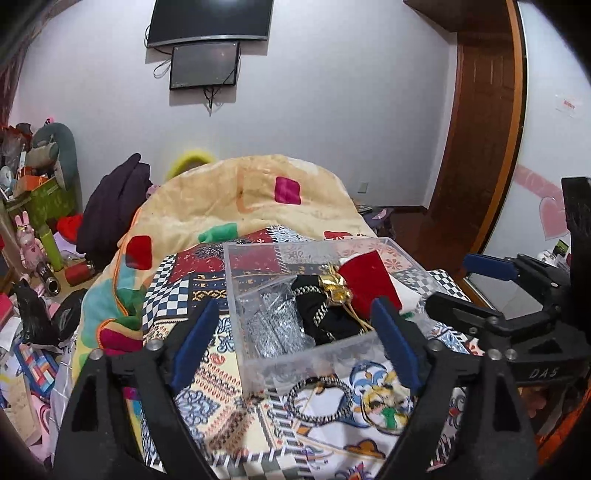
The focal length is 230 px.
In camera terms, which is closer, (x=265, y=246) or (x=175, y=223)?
(x=265, y=246)

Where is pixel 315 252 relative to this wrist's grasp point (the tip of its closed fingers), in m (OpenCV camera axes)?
(0.027, -0.016, 0.183)

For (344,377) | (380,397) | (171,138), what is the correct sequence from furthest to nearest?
(171,138) > (344,377) > (380,397)

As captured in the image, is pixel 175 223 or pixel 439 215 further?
pixel 439 215

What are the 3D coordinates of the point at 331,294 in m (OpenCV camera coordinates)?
(0.033, 0.053, 0.208)

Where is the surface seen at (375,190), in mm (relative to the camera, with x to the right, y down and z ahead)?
(685, -414, 1848)

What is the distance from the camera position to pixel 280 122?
51.99 inches

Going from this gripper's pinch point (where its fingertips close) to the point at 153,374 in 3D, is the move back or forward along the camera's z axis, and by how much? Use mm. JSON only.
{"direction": "back", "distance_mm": 77}

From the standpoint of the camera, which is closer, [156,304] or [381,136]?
[156,304]

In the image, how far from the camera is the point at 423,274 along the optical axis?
27.1 cm

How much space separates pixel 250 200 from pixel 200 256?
0.950ft

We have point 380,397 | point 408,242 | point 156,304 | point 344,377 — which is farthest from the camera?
point 408,242

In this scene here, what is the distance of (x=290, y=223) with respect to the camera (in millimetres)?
566

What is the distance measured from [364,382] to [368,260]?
138 millimetres

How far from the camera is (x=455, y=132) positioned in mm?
1554

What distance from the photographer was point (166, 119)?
3.515 feet

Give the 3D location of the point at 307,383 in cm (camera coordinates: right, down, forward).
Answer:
(1.2, 14.6, 19.6)

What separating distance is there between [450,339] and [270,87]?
146.8 centimetres

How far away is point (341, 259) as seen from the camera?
12.94 inches

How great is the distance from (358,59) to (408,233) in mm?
1440

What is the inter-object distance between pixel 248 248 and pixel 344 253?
0.142m

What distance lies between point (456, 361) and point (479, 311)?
0.175 ft

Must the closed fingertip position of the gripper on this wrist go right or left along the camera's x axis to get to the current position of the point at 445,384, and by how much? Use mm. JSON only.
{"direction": "right", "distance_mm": 47}

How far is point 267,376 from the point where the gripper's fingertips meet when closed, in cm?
8.6

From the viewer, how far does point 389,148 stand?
1658 mm

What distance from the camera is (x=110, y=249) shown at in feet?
1.704

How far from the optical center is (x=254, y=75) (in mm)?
1097
